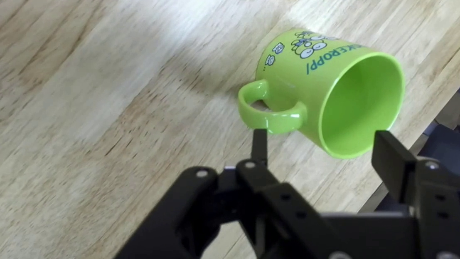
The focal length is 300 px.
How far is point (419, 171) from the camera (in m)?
0.120
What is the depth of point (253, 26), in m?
0.259
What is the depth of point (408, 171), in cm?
13.0
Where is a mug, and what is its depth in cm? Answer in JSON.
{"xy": [299, 80], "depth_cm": 22.1}
